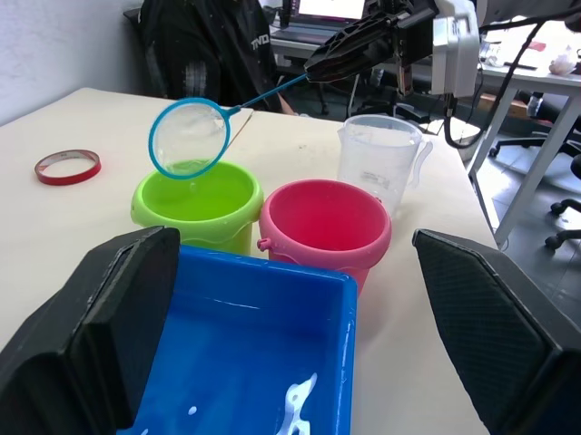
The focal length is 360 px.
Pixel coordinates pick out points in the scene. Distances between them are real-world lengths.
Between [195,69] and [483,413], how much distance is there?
3.160 ft

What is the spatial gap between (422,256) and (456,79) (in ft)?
0.695

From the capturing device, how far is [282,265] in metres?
0.259

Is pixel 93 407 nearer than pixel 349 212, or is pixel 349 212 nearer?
pixel 93 407

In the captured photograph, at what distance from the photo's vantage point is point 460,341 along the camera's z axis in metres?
0.077

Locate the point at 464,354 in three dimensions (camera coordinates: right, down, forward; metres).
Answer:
(0.038, 0.029, 0.075)

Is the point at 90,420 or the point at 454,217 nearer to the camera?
the point at 90,420

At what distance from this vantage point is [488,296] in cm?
6.7

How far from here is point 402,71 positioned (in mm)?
280

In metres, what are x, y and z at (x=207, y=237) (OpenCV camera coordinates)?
(-0.065, 0.015, 0.287)

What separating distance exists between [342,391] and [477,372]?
0.133 metres

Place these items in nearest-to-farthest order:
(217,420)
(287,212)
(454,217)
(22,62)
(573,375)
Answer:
(573,375) < (217,420) < (287,212) < (454,217) < (22,62)

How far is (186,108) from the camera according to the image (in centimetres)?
30.8

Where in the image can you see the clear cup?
[380,159]

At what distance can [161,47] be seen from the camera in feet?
2.874

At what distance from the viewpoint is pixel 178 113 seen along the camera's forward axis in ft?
1.009

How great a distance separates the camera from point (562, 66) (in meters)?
0.995

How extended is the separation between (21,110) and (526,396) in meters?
0.883
